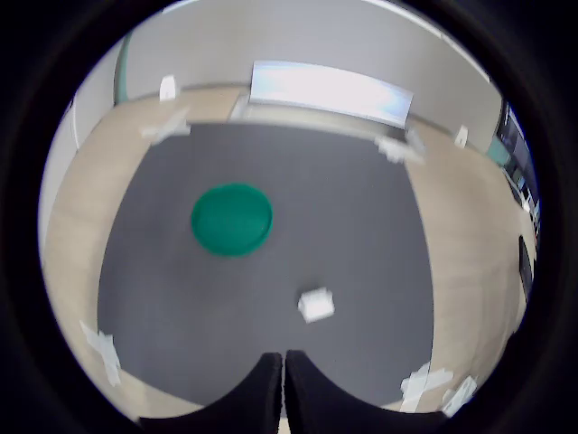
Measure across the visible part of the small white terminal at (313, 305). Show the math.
Actual size ≈ 3.0 cm
Edges: (299, 310), (332, 300)
Apparent size = √((332 − 299)² + (310 − 300)²) = 34 px
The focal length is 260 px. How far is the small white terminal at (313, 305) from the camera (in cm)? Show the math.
Distance from the camera = focal length × actual size ÷ apparent size = 260 × 3.0 ÷ 34 = 22.9 cm
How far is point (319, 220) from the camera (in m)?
0.28
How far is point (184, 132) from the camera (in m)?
0.33
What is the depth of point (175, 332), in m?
0.19
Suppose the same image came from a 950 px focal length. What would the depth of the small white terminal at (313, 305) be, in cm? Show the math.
Distance from the camera = focal length × actual size ÷ apparent size = 950 × 3.0 ÷ 34 = 83.8 cm
